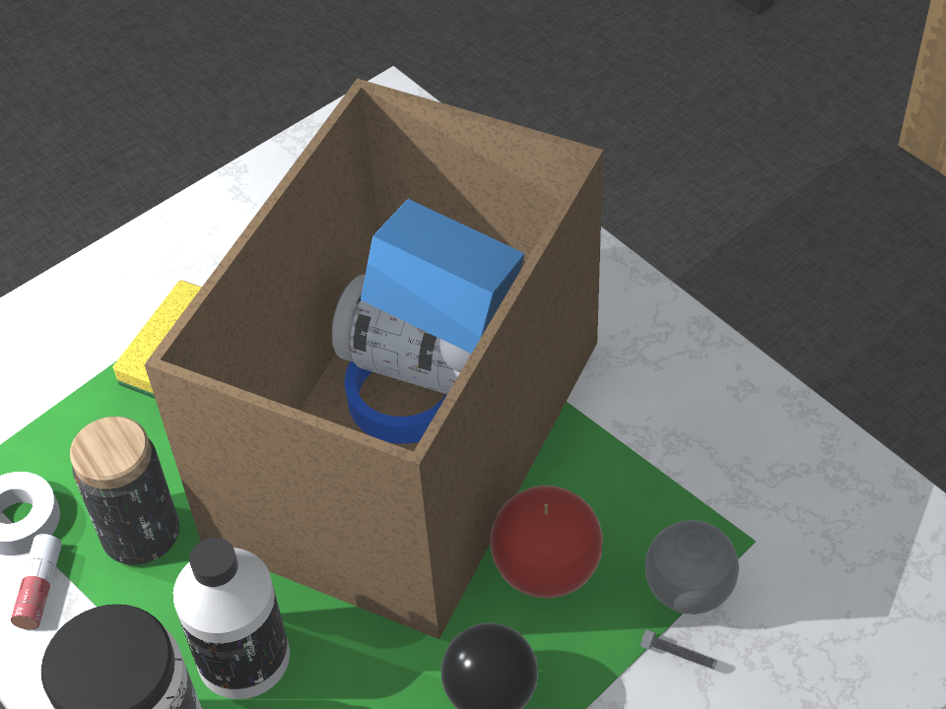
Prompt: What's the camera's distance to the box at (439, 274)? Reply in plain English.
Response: 1.115 m, roughly.

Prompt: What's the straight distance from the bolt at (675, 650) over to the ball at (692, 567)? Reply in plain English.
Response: My estimate is 0.065 m.

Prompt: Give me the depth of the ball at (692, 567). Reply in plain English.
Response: It's roughly 1.126 m from the lens.

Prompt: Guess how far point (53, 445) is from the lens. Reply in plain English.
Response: 1.291 m.

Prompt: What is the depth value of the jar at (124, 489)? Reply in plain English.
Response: The camera is 1.142 m from the jar at (124, 489).

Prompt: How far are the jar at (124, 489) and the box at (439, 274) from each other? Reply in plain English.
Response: Looks like 0.270 m.

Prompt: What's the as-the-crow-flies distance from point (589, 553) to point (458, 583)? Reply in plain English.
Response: Roughly 0.099 m.

